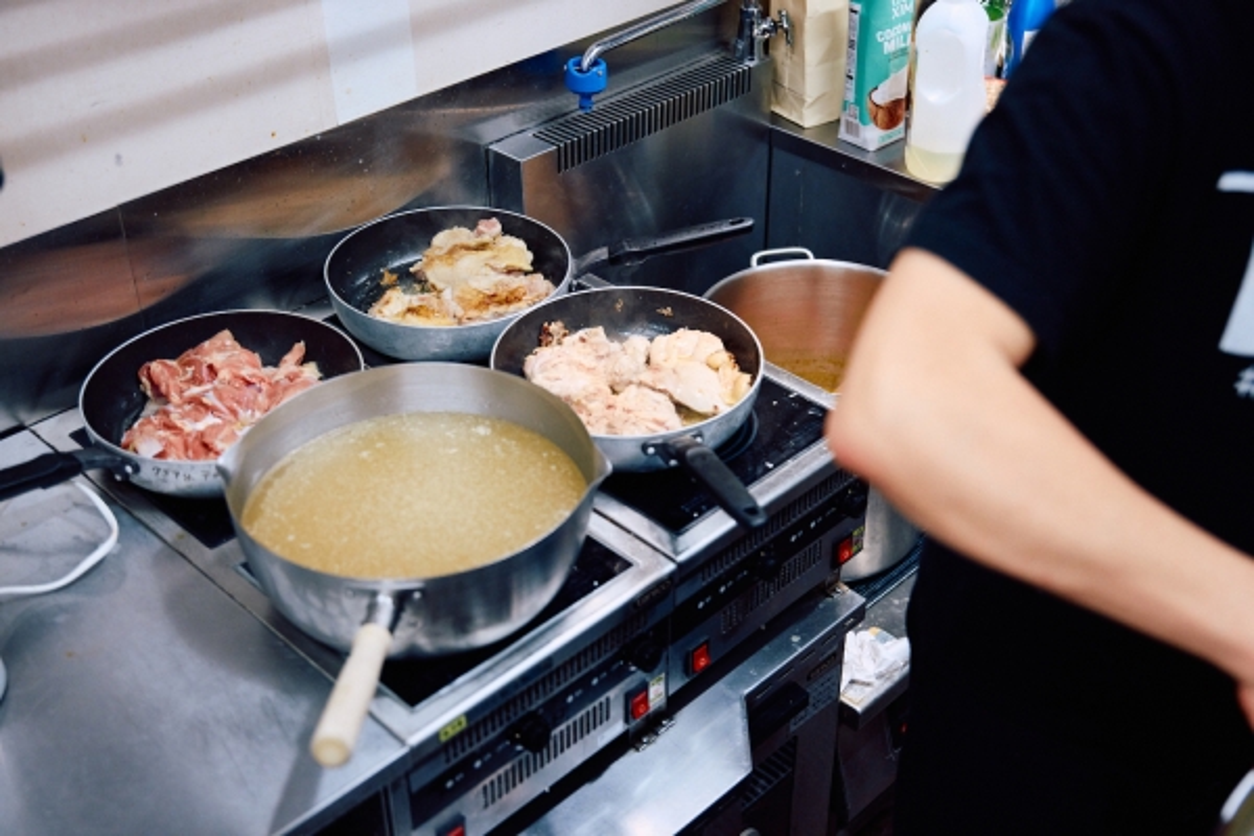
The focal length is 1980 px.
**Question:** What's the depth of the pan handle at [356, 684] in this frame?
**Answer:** 1.39 m

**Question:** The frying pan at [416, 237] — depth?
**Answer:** 2.07 m

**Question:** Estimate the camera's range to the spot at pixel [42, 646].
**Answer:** 1.61 m

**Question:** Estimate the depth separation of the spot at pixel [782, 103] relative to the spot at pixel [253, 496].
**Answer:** 0.75 m

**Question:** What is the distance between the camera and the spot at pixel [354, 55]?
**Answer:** 1.96 m

